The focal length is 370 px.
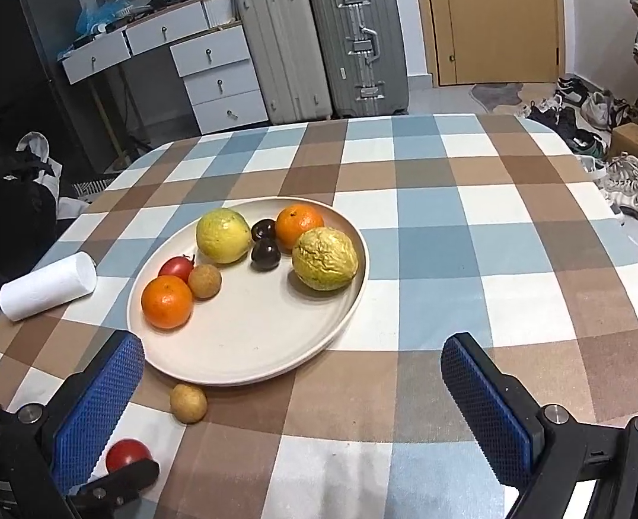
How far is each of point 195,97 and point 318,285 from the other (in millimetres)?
1578

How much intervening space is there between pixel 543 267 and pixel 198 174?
44.2cm

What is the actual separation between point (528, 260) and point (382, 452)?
0.631 feet

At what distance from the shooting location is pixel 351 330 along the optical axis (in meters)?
0.25

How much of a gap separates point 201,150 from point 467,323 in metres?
0.49

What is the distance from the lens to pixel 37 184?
642mm

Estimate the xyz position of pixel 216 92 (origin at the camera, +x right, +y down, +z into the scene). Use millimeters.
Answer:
(-463, -764, 1501)

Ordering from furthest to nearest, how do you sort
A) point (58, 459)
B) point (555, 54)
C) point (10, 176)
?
1. point (555, 54)
2. point (10, 176)
3. point (58, 459)

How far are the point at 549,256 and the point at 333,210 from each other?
195mm

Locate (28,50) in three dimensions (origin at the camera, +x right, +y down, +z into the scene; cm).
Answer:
(-148.9, -106.2, 118.6)

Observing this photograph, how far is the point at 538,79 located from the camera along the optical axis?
1774 mm

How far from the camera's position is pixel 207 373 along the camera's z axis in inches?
9.39

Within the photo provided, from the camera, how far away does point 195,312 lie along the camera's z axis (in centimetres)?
28.6

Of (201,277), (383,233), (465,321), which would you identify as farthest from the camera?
(383,233)

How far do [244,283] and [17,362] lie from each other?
0.26m

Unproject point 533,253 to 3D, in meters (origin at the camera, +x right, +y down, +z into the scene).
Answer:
(0.183, -0.002, 0.271)

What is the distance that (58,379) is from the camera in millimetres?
250

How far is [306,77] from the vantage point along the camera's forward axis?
143.7 cm

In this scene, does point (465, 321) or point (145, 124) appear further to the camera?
point (145, 124)

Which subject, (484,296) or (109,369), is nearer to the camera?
(109,369)

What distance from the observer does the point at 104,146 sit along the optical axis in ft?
5.83

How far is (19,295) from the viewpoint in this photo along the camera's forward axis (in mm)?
296
